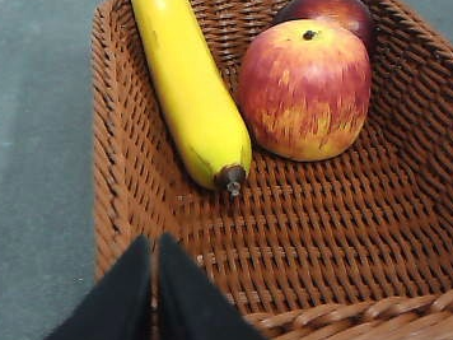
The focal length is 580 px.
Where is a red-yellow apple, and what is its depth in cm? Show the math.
Position in the image: (306, 89)
Edge pixels: (304, 19), (304, 161)
Apparent size = 161 - 19 = 142 px
True size ~ 7.7 cm
Depth = focal length * true size / apparent size = 580 * 7.7 / 142 = 31.5 cm
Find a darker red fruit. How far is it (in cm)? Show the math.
Position in the image: (326, 5)
Edge pixels: (288, 2), (372, 25)
Apparent size = sqrt((372 - 288)**2 + (25 - 2)**2) = 87 px
True size ~ 5.2 cm
Depth = focal length * true size / apparent size = 580 * 5.2 / 87 = 34.7 cm
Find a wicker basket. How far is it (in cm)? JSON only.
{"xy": [400, 317], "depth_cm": 18.0}
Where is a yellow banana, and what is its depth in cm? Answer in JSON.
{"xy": [182, 69], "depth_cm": 32.3}
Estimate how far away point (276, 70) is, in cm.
29.5
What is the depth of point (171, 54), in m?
0.33
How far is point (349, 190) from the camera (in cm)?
30.1
